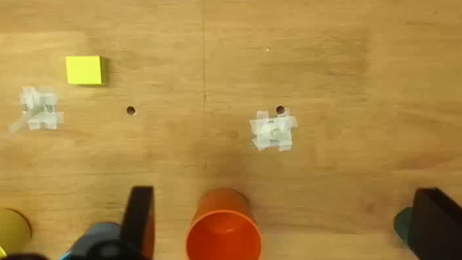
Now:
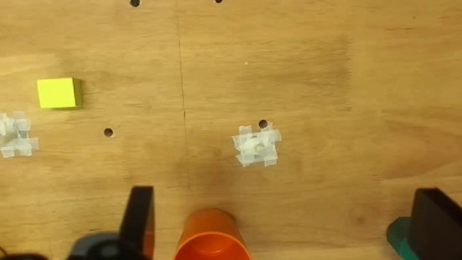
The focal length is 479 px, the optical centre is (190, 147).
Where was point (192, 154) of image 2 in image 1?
[210, 135]
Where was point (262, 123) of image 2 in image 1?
[279, 109]
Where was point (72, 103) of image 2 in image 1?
[98, 80]
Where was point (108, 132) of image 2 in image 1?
[131, 110]
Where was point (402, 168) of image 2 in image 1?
[414, 159]
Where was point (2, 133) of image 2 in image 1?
[30, 106]
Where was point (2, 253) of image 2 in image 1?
[25, 220]
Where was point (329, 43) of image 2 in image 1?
[350, 34]
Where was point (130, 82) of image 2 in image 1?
[154, 63]
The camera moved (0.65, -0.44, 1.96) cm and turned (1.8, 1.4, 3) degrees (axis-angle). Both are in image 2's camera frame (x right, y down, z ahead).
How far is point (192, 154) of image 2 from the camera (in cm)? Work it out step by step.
In image 1: (210, 135)
Lens distortion: small
Corrected for the turn = (210, 135) rotated by (-1.8, -1.4, -3) degrees = (198, 149)
Disparity in x = 198 - 192 = 6 px, too small to triangulate
Estimated depth ≈ 50.2 cm
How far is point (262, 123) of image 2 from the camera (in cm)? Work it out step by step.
In image 1: (279, 109)
Lens distortion: small
Corrected for the turn = (279, 109) rotated by (-1.8, -1.4, -3) degrees = (265, 120)
Disparity in x = 265 - 262 = 3 px, too small to triangulate
Estimated depth ≈ 49.3 cm
